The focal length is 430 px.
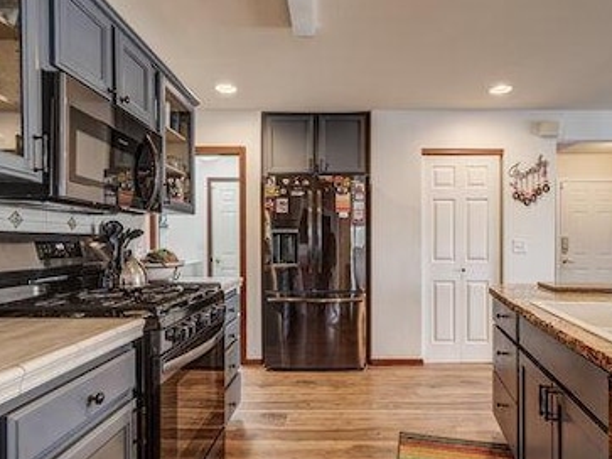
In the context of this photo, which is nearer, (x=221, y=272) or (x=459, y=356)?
(x=459, y=356)

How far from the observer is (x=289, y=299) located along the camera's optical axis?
12.5 ft

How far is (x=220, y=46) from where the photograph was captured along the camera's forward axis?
9.12ft

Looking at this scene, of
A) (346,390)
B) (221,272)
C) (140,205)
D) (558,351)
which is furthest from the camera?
(221,272)

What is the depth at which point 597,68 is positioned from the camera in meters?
2.84

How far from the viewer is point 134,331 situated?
1.40 meters

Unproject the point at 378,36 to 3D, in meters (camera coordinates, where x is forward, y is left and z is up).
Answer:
(2.53, -0.44, 1.12)

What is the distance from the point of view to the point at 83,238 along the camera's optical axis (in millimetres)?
2292

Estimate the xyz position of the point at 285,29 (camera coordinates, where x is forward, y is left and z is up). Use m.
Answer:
(2.51, 0.09, 1.12)

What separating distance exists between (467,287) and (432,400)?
4.39ft

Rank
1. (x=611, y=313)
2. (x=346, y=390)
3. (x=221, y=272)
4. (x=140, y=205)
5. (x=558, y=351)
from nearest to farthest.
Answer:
(x=558, y=351), (x=611, y=313), (x=140, y=205), (x=346, y=390), (x=221, y=272)

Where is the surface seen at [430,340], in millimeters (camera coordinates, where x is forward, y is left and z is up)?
(3960, -1206, -1056)

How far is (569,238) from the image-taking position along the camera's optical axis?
524 centimetres

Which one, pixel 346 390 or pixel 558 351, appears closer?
pixel 558 351

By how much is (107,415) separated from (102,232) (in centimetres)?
139

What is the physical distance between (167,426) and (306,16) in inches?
75.7

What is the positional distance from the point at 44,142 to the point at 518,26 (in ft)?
7.68

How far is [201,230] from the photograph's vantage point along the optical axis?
5.60 m

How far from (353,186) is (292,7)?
1.91 meters

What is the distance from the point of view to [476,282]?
3.95 metres

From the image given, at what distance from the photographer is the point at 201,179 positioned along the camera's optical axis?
5.64 m

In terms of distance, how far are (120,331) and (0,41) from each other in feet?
3.21

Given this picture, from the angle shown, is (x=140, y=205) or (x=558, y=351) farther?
(x=140, y=205)
